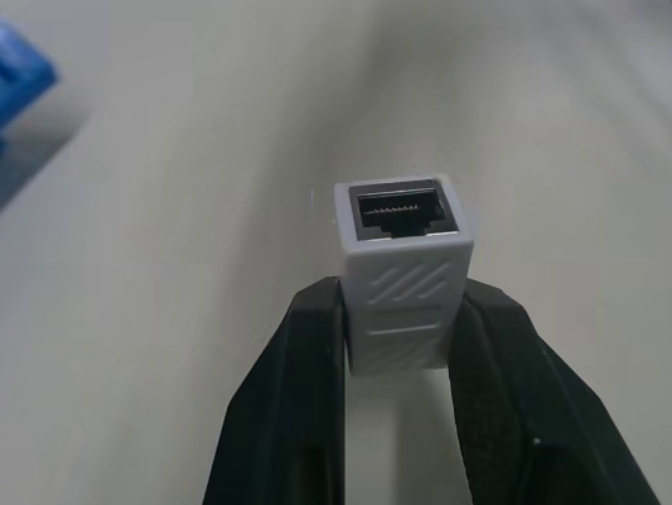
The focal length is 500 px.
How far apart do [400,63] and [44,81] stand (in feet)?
0.470

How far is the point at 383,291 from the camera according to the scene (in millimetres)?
82

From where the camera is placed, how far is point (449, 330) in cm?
8.9

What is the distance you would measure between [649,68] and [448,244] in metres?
0.216

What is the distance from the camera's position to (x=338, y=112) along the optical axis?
0.202 metres

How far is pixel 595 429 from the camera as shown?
60mm

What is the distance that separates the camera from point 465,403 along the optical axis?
0.260ft

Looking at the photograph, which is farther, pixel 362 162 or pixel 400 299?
pixel 362 162

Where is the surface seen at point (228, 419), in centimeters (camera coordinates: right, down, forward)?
(-1.4, 2.2, 6.6)

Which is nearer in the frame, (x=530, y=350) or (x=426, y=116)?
(x=530, y=350)

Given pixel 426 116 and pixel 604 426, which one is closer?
pixel 604 426

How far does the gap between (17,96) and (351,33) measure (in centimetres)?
15.2

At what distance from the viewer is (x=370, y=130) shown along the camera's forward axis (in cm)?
19.4

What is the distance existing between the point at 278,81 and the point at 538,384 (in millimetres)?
187

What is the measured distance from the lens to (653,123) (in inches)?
7.91

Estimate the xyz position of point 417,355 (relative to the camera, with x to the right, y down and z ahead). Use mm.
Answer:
(15, 19, 93)

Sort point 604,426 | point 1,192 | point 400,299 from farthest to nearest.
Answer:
point 1,192, point 400,299, point 604,426

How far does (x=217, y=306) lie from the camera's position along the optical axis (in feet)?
0.468

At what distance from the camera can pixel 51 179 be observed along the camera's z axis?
180mm

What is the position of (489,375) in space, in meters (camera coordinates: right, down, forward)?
(0.021, 0.017, 0.068)

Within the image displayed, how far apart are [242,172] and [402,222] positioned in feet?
0.362

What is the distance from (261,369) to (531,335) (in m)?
0.039

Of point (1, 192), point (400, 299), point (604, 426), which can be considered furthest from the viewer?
point (1, 192)
